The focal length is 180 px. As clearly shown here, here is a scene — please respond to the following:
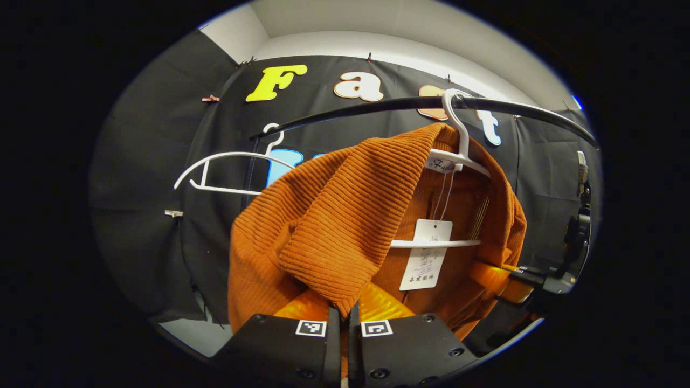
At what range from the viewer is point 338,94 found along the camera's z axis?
0.671 m

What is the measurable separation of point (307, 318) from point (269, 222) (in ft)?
0.258

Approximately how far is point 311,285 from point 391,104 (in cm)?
22.0

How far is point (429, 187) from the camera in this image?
150mm

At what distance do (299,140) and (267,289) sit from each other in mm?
682

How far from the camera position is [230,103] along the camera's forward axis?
66.4 cm

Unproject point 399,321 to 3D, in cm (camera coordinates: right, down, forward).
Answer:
(2.8, 7.1, 6.3)

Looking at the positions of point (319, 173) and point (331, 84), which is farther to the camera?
point (331, 84)

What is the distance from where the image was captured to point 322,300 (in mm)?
93

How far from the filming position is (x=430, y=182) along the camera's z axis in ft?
0.483

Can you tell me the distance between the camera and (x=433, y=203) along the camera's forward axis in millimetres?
154

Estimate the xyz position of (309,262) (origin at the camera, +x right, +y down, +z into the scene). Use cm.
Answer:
(-2.0, 4.0, 8.8)

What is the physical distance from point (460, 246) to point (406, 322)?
0.410 ft

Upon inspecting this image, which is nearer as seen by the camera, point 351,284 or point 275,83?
point 351,284

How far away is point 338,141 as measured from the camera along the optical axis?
671 millimetres

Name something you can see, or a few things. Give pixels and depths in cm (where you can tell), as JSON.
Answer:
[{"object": "black rail", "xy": [377, 108], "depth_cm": 18.8}, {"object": "white hanger", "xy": [458, 156]}, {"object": "paper tag", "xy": [428, 253], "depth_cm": 15.2}]

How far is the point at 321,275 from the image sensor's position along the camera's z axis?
87 millimetres

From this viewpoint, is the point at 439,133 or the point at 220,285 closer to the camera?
the point at 439,133
